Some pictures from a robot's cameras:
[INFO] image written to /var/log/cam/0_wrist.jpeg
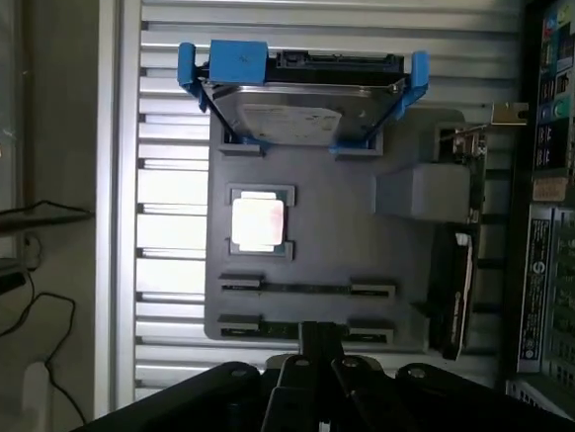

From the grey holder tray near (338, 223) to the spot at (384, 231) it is 40 millimetres.
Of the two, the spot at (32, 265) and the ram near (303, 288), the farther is the spot at (32, 265).
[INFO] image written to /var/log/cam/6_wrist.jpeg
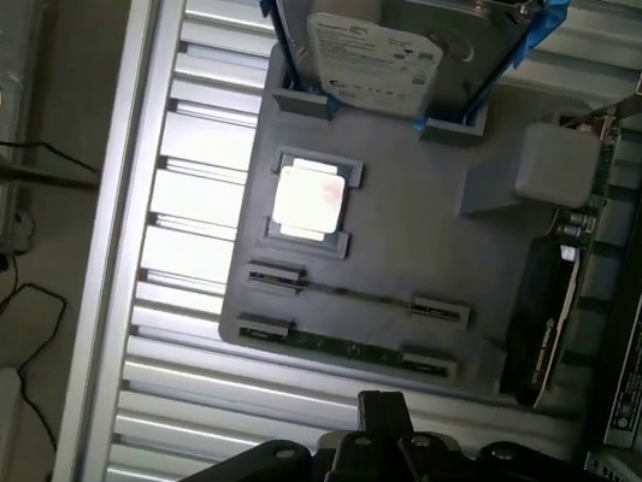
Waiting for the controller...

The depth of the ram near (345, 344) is 316 millimetres.
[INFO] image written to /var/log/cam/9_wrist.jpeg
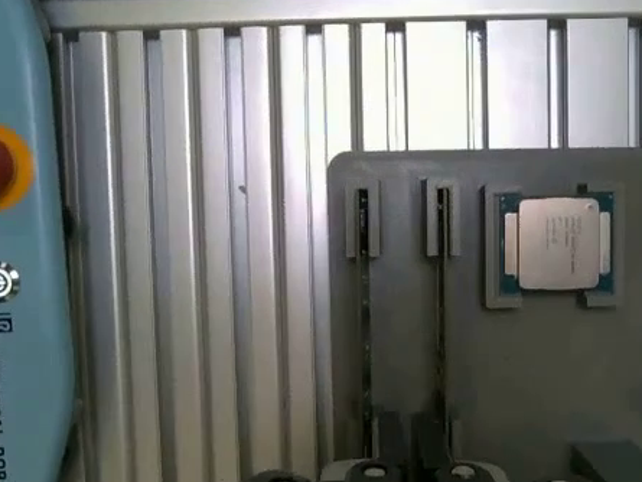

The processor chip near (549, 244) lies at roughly 253 millimetres from the camera.
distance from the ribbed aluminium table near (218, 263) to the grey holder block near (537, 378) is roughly 166 millimetres
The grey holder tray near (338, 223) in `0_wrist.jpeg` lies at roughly 332 millimetres from the camera.
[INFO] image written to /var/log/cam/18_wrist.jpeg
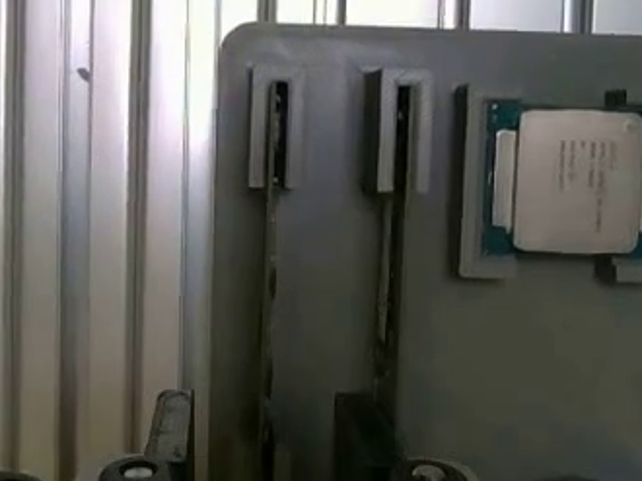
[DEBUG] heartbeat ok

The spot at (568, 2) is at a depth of 252 millimetres.
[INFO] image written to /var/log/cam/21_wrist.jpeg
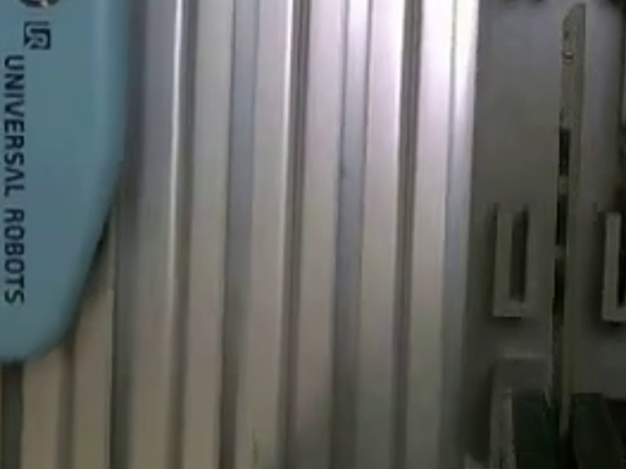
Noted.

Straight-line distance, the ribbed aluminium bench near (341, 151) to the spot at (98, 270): 97 millimetres.
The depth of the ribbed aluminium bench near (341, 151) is 340 millimetres.
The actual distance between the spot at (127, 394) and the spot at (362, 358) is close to 86 millimetres.
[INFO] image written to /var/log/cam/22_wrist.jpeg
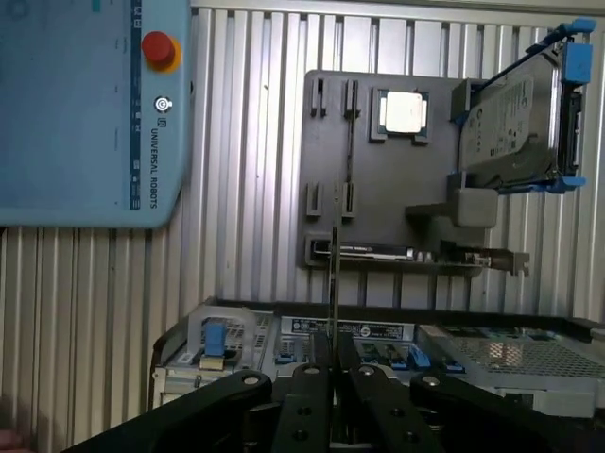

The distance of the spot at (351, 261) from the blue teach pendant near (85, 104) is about 319 millimetres.
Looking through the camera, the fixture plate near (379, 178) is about 404 millimetres away.
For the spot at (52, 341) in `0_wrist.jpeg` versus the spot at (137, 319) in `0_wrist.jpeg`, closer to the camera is the spot at (137, 319) in `0_wrist.jpeg`.
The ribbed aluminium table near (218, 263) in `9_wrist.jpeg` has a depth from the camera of 286 millimetres.
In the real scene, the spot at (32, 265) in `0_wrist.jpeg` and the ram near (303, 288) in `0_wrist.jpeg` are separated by 1144 millimetres, point to point.
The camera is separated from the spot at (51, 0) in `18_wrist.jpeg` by 227 millimetres.
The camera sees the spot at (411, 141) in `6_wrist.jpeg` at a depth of 315 millimetres.
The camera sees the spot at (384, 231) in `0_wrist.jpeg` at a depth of 331 millimetres.
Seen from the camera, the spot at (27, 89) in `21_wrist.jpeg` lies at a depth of 313 millimetres.
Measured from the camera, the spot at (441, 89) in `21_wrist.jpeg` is 330 millimetres away.
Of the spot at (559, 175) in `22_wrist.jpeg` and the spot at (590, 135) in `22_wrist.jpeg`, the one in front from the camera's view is the spot at (559, 175) in `22_wrist.jpeg`.
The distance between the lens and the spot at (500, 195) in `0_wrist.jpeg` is 335 millimetres.
